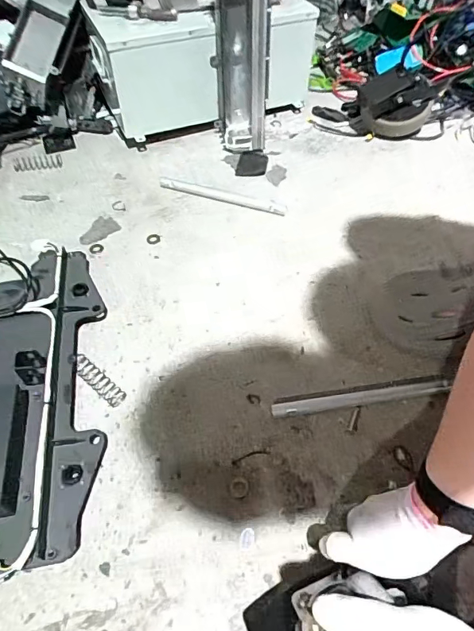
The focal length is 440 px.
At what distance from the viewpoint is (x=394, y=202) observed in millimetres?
849

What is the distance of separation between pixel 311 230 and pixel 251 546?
0.529 m

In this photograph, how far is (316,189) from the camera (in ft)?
2.833

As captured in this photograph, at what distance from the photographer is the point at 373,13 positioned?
1099 mm

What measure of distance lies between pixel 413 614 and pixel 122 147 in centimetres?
91.5

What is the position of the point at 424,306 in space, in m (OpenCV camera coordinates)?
(0.256, -0.013, 0.607)

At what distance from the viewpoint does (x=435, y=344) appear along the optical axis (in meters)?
0.613

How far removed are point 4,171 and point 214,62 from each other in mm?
459

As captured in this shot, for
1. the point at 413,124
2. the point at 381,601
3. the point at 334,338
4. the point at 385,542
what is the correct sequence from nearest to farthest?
the point at 381,601 < the point at 385,542 < the point at 334,338 < the point at 413,124

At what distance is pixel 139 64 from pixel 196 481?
0.728 m

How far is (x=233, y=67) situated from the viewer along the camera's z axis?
0.845 meters

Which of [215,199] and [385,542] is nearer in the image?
[385,542]

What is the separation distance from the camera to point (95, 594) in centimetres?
46.6

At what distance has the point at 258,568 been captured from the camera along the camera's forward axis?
48.1 cm

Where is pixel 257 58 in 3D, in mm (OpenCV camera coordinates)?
(38, -483, 834)

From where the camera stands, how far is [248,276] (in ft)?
2.409

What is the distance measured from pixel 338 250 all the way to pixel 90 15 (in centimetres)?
64.5

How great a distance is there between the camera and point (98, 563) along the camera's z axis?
0.483 m

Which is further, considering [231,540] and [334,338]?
[334,338]

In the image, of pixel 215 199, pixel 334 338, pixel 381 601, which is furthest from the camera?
pixel 215 199

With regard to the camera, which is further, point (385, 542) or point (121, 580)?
point (121, 580)

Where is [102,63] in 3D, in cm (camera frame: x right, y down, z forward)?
(-25.7, -47.9, 84.5)

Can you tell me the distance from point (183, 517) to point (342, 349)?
1.035 ft
